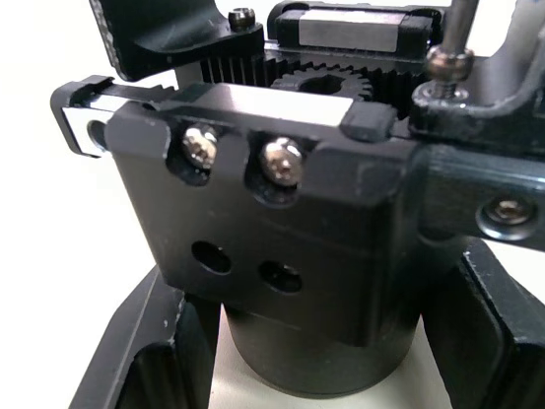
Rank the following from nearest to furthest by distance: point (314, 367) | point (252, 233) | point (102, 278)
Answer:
point (252, 233), point (314, 367), point (102, 278)

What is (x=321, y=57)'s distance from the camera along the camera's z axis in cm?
6.9

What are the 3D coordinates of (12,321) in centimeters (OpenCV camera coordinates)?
(-7.0, 3.2, 10.6)

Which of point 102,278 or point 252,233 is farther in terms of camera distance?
point 102,278

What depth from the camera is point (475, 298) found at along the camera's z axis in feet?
0.20

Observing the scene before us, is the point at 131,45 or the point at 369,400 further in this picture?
the point at 369,400

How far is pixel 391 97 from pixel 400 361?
5.7 cm

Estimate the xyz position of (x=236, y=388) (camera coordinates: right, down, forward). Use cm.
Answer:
(-0.8, 4.2, 8.9)

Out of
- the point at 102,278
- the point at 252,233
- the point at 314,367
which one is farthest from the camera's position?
the point at 102,278

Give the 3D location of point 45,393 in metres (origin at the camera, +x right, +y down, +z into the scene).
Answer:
(-0.052, 0.044, 0.090)

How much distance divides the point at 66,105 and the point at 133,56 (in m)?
0.01

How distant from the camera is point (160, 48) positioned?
0.06 meters

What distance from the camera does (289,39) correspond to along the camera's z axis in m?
0.07

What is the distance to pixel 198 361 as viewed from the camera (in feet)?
0.23

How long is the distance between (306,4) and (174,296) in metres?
0.06

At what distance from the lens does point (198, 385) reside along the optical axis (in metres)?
0.07

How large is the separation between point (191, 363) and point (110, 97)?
46mm

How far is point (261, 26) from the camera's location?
73 mm

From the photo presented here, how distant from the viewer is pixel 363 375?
0.253 feet

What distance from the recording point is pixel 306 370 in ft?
0.24

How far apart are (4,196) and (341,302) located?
14.7 cm

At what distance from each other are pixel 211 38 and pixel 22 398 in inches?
3.52
